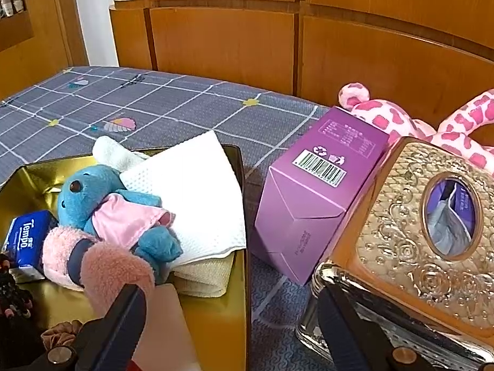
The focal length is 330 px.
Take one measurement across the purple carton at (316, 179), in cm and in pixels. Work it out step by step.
Physical size ≈ 15.1 cm
Edges: (268, 261), (354, 116)
Size in the image = sqrt((354 - 268)^2 + (261 - 116)^2) = 169 px
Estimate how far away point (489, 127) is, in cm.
37.1
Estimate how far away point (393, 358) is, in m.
0.070
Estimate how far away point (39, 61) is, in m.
1.634
